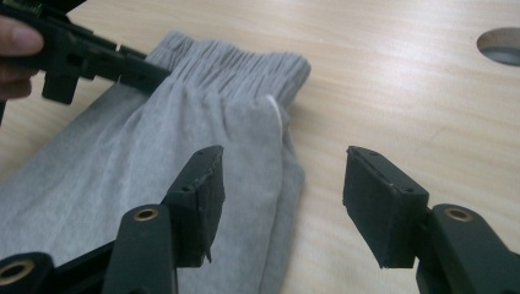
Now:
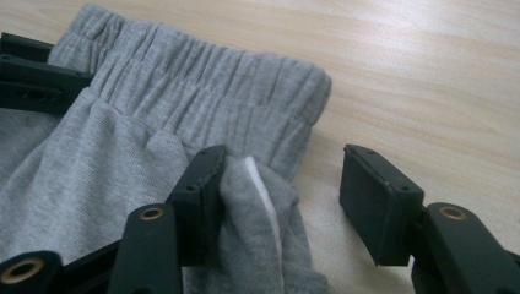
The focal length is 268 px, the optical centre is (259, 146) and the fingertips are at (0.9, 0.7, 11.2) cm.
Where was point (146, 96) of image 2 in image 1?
[207, 77]
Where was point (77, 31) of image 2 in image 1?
[165, 45]
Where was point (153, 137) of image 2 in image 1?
[206, 97]
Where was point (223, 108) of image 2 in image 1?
[247, 78]
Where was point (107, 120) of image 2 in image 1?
[183, 90]
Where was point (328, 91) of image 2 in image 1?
[309, 70]
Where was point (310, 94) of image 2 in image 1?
[299, 69]
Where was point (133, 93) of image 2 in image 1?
[199, 76]
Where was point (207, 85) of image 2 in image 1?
[242, 70]
